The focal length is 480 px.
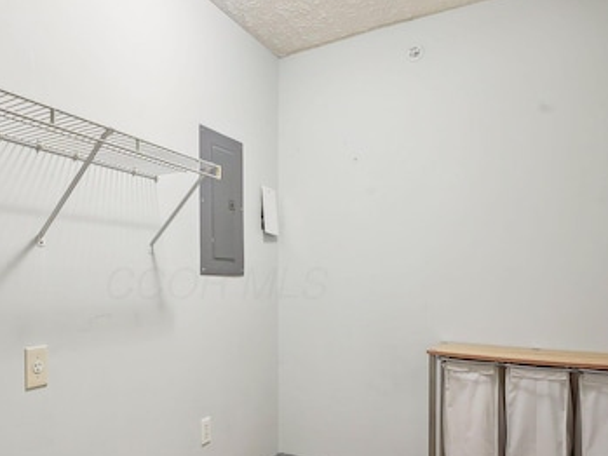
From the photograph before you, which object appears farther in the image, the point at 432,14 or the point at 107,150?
the point at 432,14

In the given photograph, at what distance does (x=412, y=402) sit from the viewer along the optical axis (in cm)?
251

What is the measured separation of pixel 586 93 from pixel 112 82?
1.98 meters

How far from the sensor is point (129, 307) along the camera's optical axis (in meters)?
1.73

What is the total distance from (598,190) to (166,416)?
2055 mm

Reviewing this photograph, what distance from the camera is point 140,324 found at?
1774 mm

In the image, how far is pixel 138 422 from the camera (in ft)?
5.62

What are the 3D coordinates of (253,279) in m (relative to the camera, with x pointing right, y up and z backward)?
(-0.29, -0.29, -2.62)

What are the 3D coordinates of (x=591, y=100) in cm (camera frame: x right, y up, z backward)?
(118, 52, -239)

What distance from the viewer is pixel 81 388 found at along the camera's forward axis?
4.83 feet

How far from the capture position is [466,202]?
2.53 metres

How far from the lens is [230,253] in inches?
94.6

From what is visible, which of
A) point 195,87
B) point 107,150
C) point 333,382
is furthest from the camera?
point 333,382

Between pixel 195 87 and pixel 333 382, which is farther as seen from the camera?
pixel 333 382

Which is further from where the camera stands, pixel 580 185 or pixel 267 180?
pixel 267 180

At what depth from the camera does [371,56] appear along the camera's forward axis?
2.79 meters

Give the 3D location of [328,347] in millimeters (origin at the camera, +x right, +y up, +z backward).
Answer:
(121, -676, -2716)

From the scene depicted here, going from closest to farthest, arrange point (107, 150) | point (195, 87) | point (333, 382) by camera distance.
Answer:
point (107, 150), point (195, 87), point (333, 382)

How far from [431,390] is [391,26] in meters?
1.85

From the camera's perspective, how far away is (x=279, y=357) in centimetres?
283

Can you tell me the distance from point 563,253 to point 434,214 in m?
0.56

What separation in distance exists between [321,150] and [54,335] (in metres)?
1.85

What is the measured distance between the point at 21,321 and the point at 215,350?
107 centimetres
